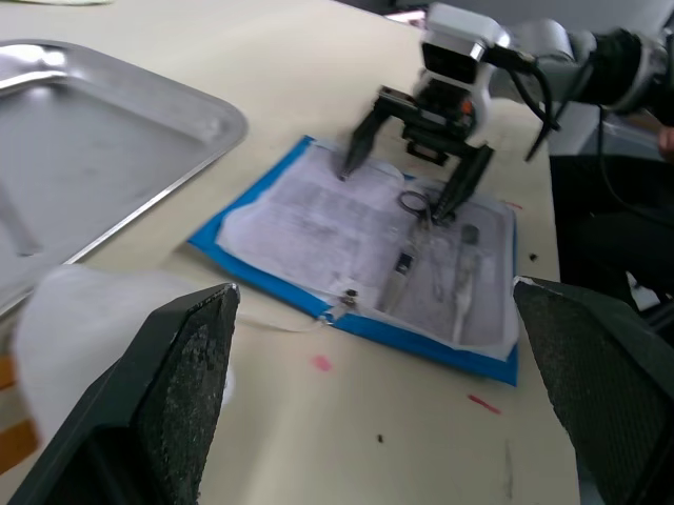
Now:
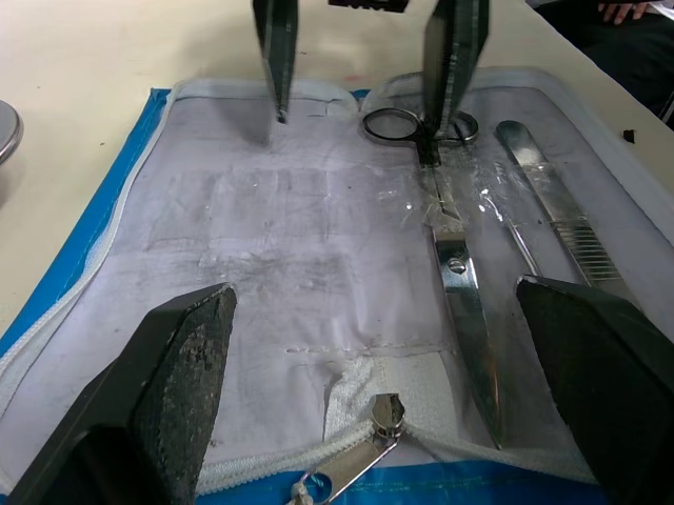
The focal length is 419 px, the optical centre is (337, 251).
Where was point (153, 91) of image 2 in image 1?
[305, 136]
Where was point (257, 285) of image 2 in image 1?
[322, 237]
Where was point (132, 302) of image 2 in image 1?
[272, 221]
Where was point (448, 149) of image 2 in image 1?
[433, 224]
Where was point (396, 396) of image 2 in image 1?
[355, 291]
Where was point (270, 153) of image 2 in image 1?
[348, 189]
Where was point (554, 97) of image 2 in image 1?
[507, 224]
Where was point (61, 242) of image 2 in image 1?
[247, 186]
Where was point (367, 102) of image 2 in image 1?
[409, 184]
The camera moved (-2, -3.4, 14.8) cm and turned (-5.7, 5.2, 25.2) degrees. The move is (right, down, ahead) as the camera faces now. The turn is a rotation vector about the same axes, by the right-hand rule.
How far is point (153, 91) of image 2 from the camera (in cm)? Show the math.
Match in image 1: (305, 136)
Lens distortion: small
Without the rotation = (305, 136) rotated by (5.7, -5.2, -25.2) degrees = (208, 123)
Shift in x = 208 − 153 = 55 px
Pixels from centre = 208 − 337 = -129 px
Depth = (focal length × move right − pixels from centre × move ahead) ÷ shift = (419 × (-2) − (-129) × 14.8) ÷ 55 = (-838 − (-1909.2)) ÷ 55 = 1071.2 ÷ 55 = 19.5 cm
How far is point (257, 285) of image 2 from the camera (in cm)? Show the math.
Match in image 1: (322, 237)
Lens distortion: small
Without the rotation = (322, 237) rotated by (5.7, -5.2, -25.2) degrees = (271, 212)
Shift in y = 212 − 285 = -73 px
Pixels from centre = 212 − 251 = -39 px
Depth = (focal length × move down − pixels from centre × move ahead) ÷ shift = (419 × (-3.4) − (-39) × 14.8) ÷ (-73) = (-1424.6 − (-577.2)) ÷ (-73) = -847.4 ÷ (-73) = 11.6 cm
